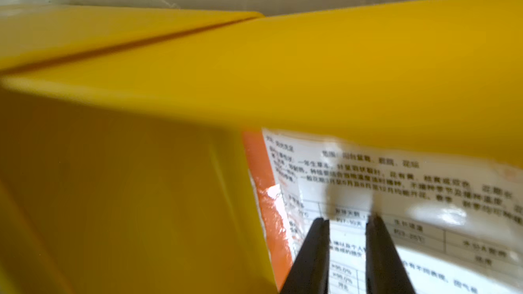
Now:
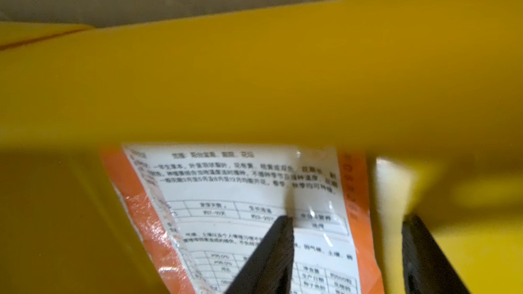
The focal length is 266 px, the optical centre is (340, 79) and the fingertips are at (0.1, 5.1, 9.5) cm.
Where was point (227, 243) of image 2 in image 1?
[353, 256]
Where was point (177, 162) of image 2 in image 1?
[325, 161]
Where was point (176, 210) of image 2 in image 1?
[308, 211]
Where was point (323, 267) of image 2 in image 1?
out of view
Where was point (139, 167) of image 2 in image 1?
[279, 160]
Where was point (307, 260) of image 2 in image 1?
out of view
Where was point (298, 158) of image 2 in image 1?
[481, 174]
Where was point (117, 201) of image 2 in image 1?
[250, 190]
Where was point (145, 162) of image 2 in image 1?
[289, 156]
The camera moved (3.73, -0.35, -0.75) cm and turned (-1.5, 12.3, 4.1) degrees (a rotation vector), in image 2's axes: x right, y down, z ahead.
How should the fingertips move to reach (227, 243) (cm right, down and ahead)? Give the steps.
In image 1: (353, 256)
Lens distortion: small
With the camera's turn undone = (353, 256) rotated by (1.5, -12.3, -4.1) degrees = (308, 248)
Parallax in x = 308 - 227 = 81 px
Pixels from centre = 308 - 340 = -32 px
Depth = (focal length · move right - pixels from centre · move ahead) / parallax = (266 · 3.73 - (-32) · (-0.75)) / 81 = (992.18 - 24) / 81 = 968.18 / 81 = 12.0 cm
Right of the camera ≈ -5.2 cm
Down from the camera ≈ 6.9 cm
Offset = (right, down, depth) - fingertips = (-5.2, 6.9, 12.0) - (0.1, 5.1, 9.5) = (-5.3, 1.8, 2.5) cm
If I closed now, would that point be between the fingertips? no
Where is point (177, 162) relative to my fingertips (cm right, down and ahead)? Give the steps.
In image 1: (325, 161)
Lens distortion: small
With the camera's turn undone = (325, 161) rotated by (1.5, -12.3, -4.1) degrees = (272, 159)
Parallax in x = 272 - 177 = 95 px
Pixels from centre = 272 - 340 = -68 px
Depth = (focal length · move right - pixels from centre · move ahead) / parallax = (266 · 3.73 - (-68) · (-0.75)) / 95 = (992.18 - 51) / 95 = 941.18 / 95 = 9.9 cm
Right of the camera ≈ -6.1 cm
Down from the camera ≈ 2.9 cm
Offset = (right, down, depth) - fingertips = (-6.1, 2.9, 9.9) - (0.1, 5.1, 9.5) = (-6.2, -2.2, 0.4) cm
If I closed now, would that point be between the fingertips? no
